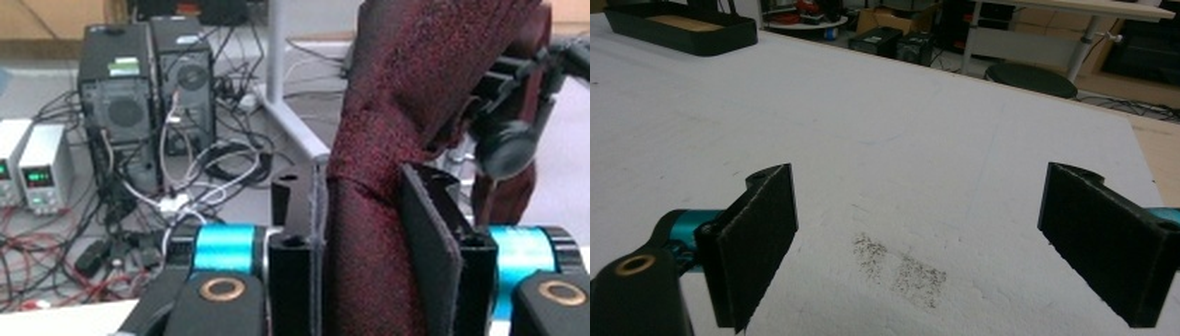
**Looking at this photo, would you say the spot at (95,56) is nearer to the camera than the cardboard box @ (46,6)?**
yep

**What distance separates the cardboard box @ (46,6) from the spot at (95,56)?**
approximately 0.97m

**I'd like the distance from the camera to the spot at (586,133).**
approximately 2.02m

**Could you estimate how far the spot at (195,199) is from the camera?**
approximately 1.48m

**Tell me the distance between the camera and the spot at (286,68).**
approximately 2.27m

**what is distance between the spot at (195,199) and the spot at (586,133)**
approximately 1.55m

